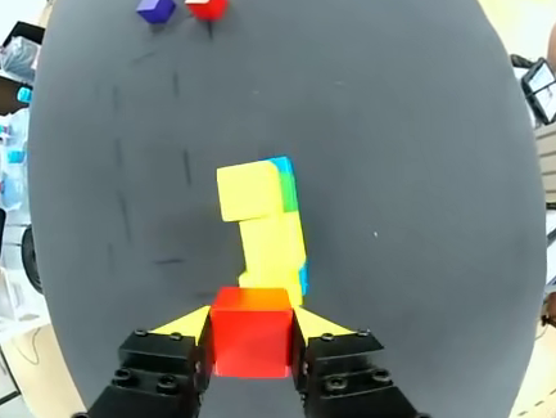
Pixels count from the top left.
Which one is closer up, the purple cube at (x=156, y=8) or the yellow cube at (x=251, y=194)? The yellow cube is the nearer one.
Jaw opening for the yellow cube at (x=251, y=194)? About 0.035 metres, judging by the image.
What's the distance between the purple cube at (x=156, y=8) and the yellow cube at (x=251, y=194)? Best guess: 0.261 metres.
